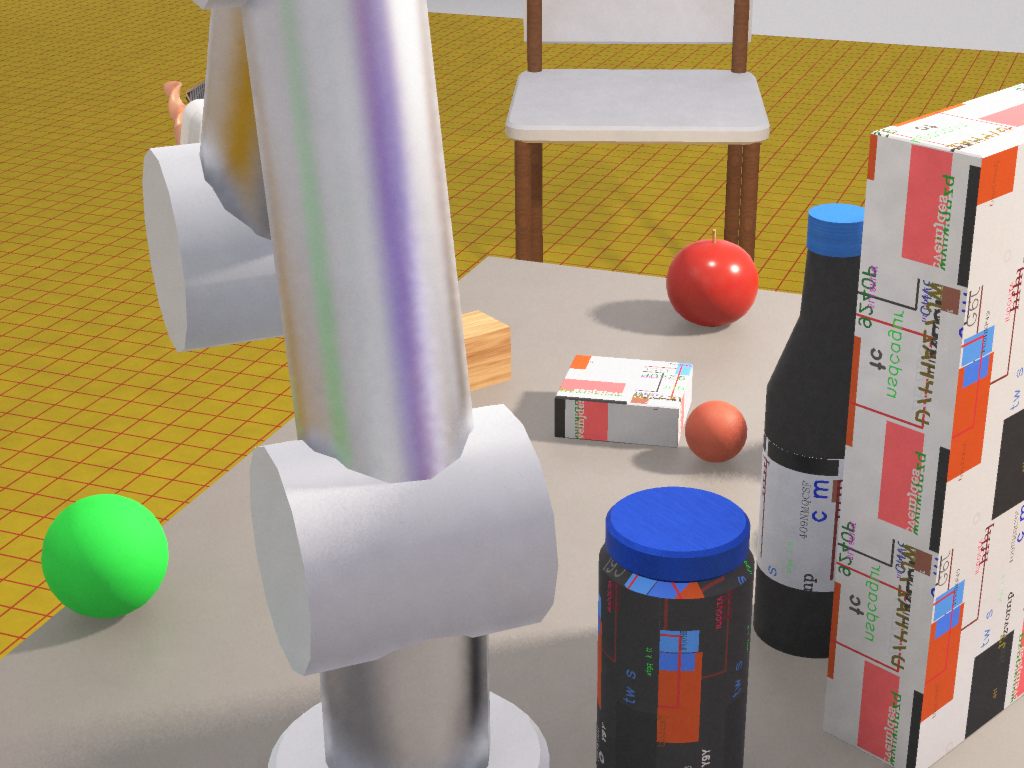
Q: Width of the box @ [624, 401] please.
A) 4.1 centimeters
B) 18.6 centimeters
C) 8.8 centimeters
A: C
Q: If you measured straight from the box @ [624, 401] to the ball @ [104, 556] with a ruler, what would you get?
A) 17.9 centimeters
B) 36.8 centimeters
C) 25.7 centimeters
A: B
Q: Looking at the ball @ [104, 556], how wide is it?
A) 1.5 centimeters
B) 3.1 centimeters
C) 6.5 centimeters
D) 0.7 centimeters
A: C
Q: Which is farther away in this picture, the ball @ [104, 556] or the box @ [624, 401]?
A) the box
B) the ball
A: A
